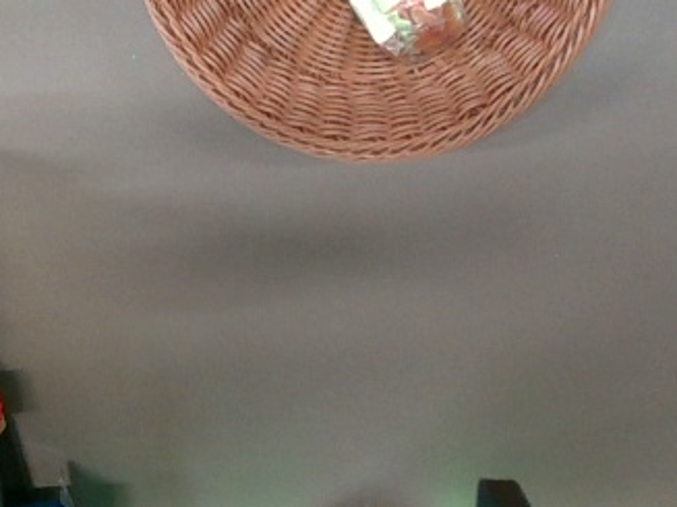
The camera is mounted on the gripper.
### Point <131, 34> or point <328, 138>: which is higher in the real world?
Point <328, 138>

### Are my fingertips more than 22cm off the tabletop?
Yes

